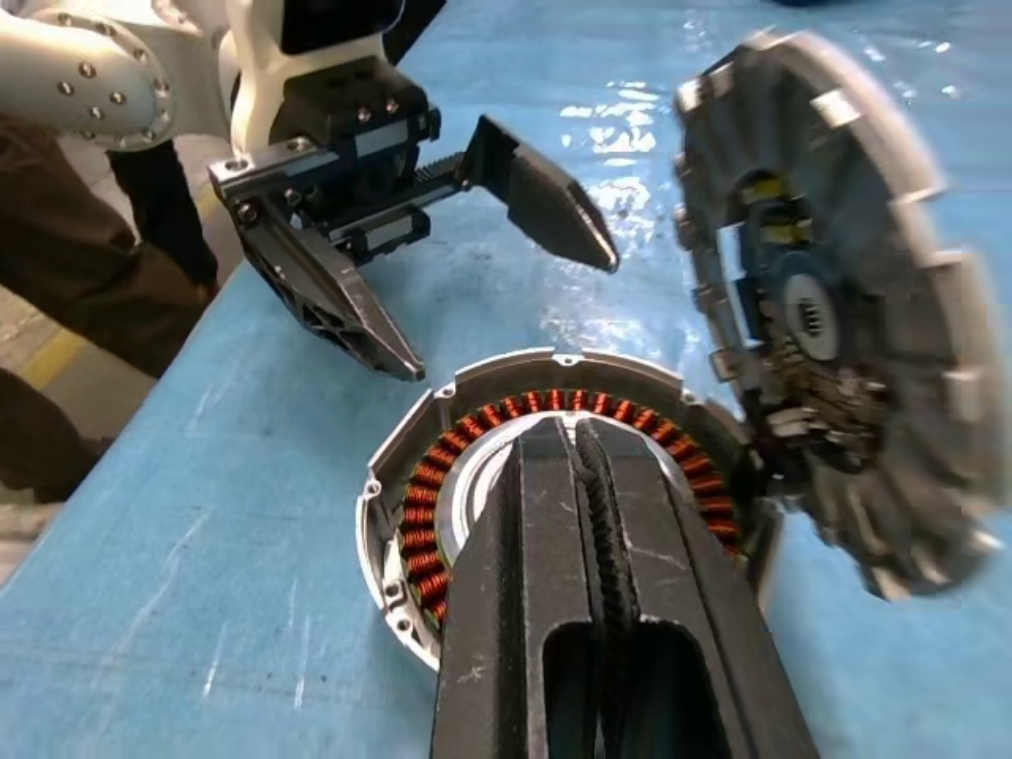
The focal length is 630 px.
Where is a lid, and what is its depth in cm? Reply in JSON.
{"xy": [856, 354], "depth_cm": 9.6}
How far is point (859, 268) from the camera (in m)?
0.088
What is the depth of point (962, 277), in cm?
7.2
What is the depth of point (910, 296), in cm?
7.9
